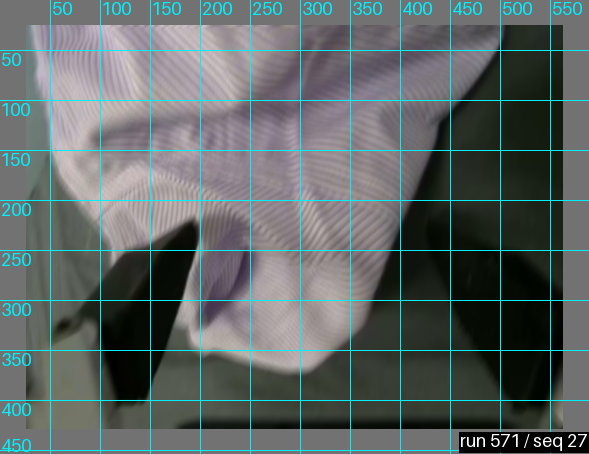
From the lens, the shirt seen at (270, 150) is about 5.4 inches away.
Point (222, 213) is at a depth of 5.4 inches.
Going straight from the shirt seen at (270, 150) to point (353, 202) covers 1.7 inches.
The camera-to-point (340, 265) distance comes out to 5.2 inches.
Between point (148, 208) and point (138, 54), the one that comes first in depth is point (138, 54).
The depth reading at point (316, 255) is 5.3 inches.
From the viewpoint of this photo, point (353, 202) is 5.1 inches away.
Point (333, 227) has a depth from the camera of 5.1 inches.
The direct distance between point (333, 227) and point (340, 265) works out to 0.5 inches.
